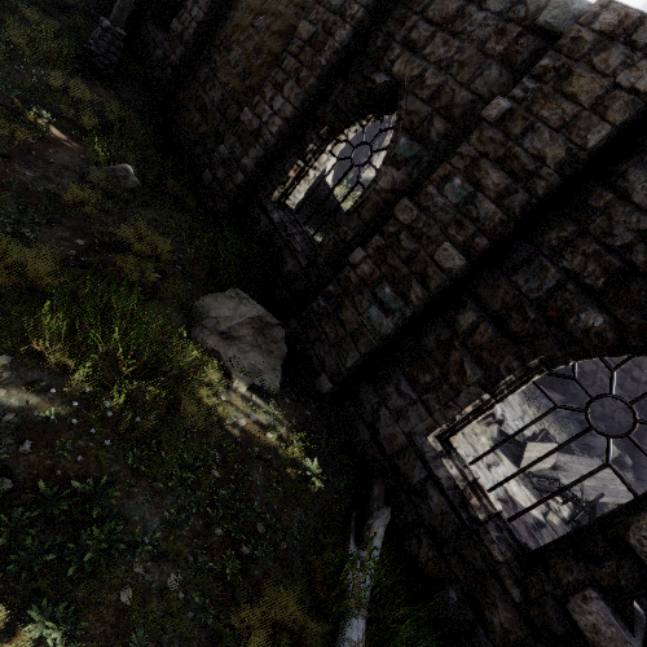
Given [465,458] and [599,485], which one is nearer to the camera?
[465,458]

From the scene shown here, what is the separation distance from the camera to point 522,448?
10.4m

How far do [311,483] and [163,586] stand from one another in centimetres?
214

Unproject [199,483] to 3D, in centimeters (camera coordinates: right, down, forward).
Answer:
(-128, 163, 433)

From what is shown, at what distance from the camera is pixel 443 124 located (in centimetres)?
601

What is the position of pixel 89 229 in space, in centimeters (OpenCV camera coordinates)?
(-367, -148, 616)

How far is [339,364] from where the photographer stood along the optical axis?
6.35 metres

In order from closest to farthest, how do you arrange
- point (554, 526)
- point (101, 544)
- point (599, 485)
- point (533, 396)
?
point (101, 544)
point (554, 526)
point (599, 485)
point (533, 396)

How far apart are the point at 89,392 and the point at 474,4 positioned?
7.30 meters

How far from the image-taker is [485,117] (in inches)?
206

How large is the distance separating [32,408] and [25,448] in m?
0.49

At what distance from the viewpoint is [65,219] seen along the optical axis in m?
6.24

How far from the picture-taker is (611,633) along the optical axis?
4447 mm

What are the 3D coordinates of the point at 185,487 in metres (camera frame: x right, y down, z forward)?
(-1.37, 1.60, 4.16)

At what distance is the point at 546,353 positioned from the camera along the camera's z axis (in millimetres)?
5053

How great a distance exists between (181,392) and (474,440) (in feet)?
23.9

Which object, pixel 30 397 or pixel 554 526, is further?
pixel 554 526

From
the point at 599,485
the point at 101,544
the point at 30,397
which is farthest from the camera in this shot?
the point at 599,485

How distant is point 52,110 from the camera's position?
799 cm

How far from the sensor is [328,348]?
6510 millimetres

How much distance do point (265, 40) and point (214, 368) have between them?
7.76m

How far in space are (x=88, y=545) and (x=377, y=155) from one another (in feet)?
56.5

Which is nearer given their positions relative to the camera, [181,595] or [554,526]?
[181,595]
